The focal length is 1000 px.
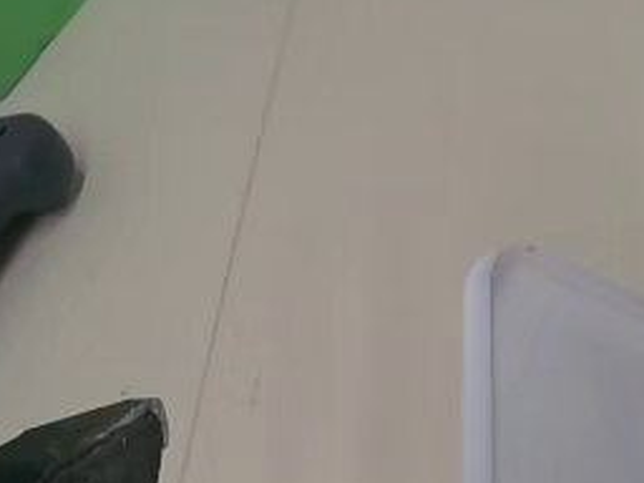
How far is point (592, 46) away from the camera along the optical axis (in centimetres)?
36.3

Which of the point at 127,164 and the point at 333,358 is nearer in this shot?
the point at 333,358

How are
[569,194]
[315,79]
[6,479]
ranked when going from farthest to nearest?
[315,79] → [569,194] → [6,479]

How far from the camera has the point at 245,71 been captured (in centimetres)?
46.4

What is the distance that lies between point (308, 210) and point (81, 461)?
1.007 ft

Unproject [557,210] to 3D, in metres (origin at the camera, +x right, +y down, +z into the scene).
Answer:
(0.078, -0.010, 0.325)

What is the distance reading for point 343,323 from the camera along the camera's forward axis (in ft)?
1.122

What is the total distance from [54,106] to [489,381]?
386 mm

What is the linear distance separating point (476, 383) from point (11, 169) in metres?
0.304

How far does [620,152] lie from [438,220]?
6.6cm

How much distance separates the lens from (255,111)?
442mm

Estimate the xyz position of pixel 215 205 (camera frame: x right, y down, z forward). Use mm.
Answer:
(-43, -14, 417)

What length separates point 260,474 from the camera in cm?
32.0

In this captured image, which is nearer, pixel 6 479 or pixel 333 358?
pixel 6 479

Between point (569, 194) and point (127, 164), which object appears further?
point (127, 164)

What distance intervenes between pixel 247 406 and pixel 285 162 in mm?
113

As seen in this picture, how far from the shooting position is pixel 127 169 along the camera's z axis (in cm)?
46.2

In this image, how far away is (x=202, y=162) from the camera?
0.437 m

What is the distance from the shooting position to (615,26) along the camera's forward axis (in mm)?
364

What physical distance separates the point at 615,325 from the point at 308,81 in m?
0.238

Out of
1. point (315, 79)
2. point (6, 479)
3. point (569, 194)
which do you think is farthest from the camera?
point (315, 79)

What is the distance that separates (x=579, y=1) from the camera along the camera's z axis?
38.2 cm

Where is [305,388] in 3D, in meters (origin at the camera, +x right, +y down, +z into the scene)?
(-0.005, 0.050, 0.332)
